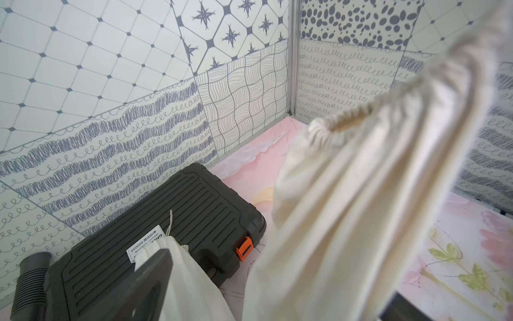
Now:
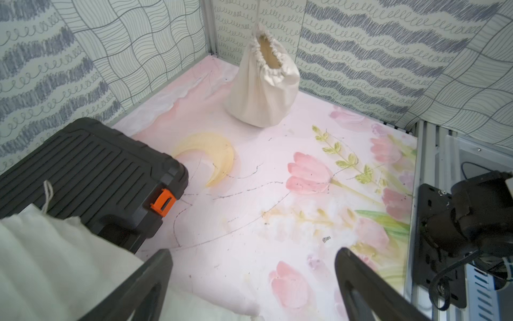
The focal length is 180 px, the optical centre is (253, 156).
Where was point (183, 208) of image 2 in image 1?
[257, 257]
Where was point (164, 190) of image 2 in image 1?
[248, 238]
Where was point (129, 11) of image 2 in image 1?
[239, 89]
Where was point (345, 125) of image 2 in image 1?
[440, 205]
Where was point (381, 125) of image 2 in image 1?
[497, 215]
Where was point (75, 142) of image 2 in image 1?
[189, 182]
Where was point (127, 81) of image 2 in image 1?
[225, 136]
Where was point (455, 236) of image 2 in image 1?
out of view
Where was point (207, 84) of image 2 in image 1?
[285, 142]
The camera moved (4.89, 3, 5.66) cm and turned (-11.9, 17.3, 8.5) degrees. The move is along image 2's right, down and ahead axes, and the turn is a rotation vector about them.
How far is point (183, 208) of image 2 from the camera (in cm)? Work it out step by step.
Same point in image 1: (257, 257)
Lens distortion: small, but non-square pixels can throw off triangulation
Depth by eye ≈ 36.1 cm
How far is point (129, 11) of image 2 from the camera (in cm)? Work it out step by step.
Same point in image 1: (239, 89)
Lens distortion: small, but non-square pixels can throw off triangulation
Depth by eye ≈ 43.3 cm
